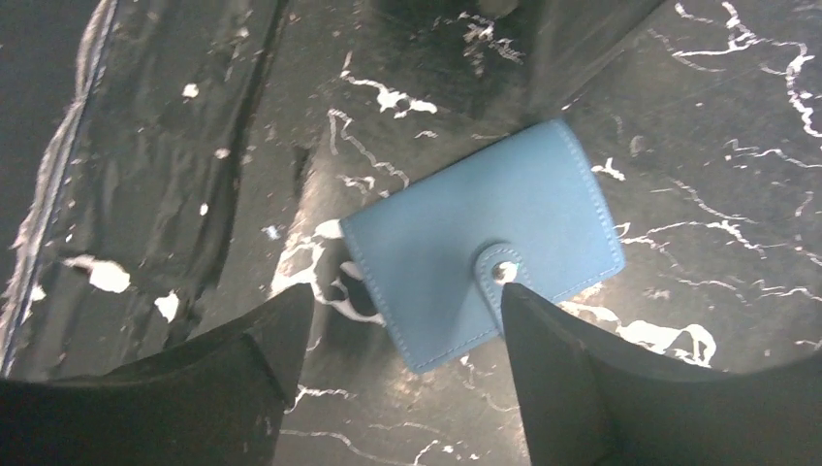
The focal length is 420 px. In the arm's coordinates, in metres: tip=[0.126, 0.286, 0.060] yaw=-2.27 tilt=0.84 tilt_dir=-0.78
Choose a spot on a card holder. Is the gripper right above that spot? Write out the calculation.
Card holder: at (485, 243)
Going straight down, the gripper lands at: (401, 282)
Gap right in the image ≈ 0.033 m
Gap up in the image ≈ 0.016 m
Image right, in the arm's axes = (cos(yaw), sin(yaw)) = (cos(-2.27), sin(-2.27)) = (-0.644, -0.765)
Image up, in the arm's axes = (-sin(yaw), cos(yaw)) = (0.765, -0.644)
Move = gap right × image right + gap up × image up = 0.033 × (-0.644, -0.765) + 0.016 × (0.765, -0.644) = (-0.009, -0.036) m
New position = tip + move = (0.126, 0.286) + (-0.009, -0.036) = (0.117, 0.250) m
Distance to move = √((-0.009)² + (-0.036)²) = 0.037 m
Lined up (within 0.02 m)? 0.037 ≥ 0.02, so no
